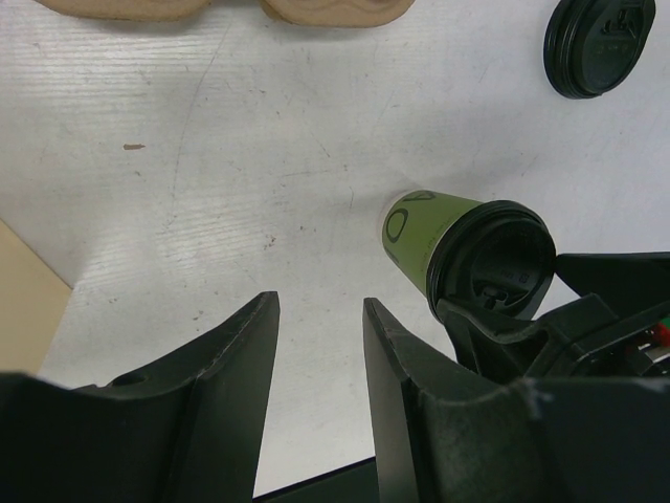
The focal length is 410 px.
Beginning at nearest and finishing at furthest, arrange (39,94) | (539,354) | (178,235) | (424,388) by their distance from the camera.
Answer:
(424,388) → (539,354) → (39,94) → (178,235)

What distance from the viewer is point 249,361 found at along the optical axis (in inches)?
4.13

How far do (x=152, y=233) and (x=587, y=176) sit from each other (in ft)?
1.317

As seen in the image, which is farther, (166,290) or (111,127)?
(166,290)

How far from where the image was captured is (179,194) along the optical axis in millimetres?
281

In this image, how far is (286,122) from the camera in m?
0.287

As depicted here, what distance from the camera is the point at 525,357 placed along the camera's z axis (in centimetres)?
15.8

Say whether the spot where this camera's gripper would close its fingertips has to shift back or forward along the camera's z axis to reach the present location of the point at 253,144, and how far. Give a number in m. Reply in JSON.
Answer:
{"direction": "forward", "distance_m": 0.136}

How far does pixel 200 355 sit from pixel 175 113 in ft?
0.717

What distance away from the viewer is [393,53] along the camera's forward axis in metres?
0.295

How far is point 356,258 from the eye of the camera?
0.347 m

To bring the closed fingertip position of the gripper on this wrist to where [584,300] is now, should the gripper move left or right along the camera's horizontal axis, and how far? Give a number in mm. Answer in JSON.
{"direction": "right", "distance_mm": 86}

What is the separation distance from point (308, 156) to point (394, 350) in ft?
0.760

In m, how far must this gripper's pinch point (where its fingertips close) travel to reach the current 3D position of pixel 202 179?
0.172

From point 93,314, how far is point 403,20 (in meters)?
0.303

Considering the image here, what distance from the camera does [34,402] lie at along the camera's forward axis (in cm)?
3.6

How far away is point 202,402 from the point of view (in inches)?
2.73

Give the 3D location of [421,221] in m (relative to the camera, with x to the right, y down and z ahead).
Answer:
(0.060, -0.023, 0.278)

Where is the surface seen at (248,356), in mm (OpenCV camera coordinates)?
(-21, 25, 103)

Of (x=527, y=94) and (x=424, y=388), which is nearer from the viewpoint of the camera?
(x=424, y=388)

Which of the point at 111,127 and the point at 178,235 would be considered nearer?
the point at 111,127

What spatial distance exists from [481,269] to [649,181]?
330mm

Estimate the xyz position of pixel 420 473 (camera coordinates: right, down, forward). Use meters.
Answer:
(0.013, 0.033, 0.062)

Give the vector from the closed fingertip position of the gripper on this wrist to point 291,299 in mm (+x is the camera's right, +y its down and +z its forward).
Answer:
(-29, 18, 191)

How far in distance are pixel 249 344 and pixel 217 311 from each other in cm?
22.9

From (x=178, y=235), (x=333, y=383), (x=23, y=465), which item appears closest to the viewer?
(x=23, y=465)

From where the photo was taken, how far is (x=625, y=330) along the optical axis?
12.4 cm
